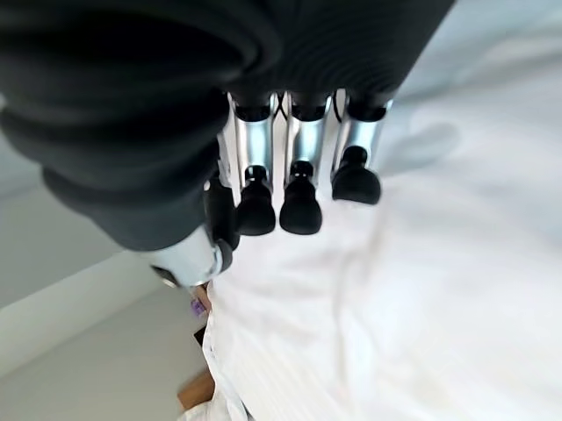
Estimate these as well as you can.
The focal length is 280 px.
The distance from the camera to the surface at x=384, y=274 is 0.236 m.
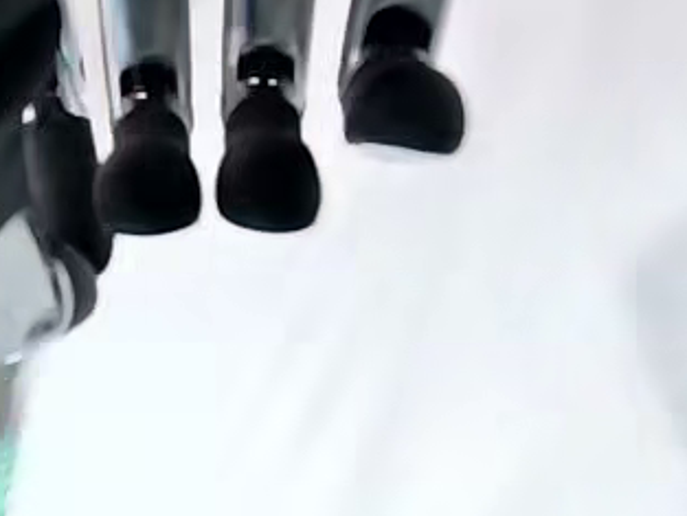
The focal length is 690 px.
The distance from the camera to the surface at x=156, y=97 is 0.128 m.
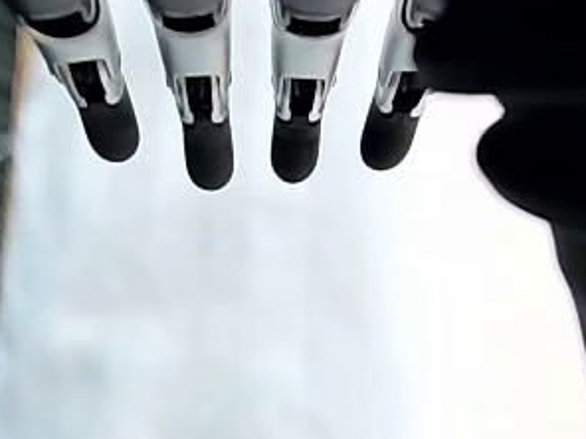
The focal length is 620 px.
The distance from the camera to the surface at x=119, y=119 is 0.159 m.
